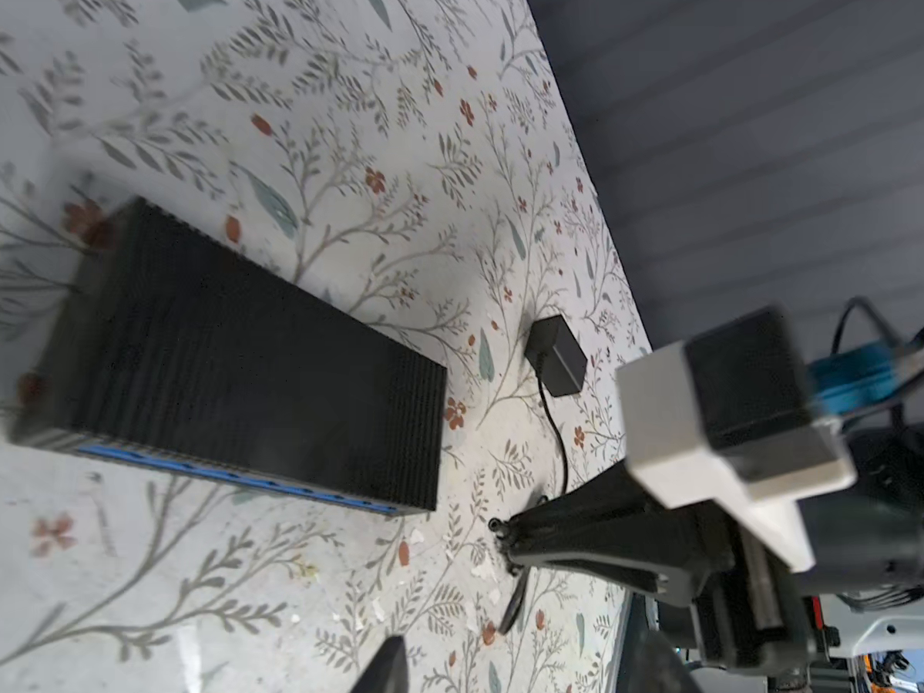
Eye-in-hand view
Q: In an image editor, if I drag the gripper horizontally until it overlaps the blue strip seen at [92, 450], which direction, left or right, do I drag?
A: left
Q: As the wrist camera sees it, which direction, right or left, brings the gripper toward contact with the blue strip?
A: left
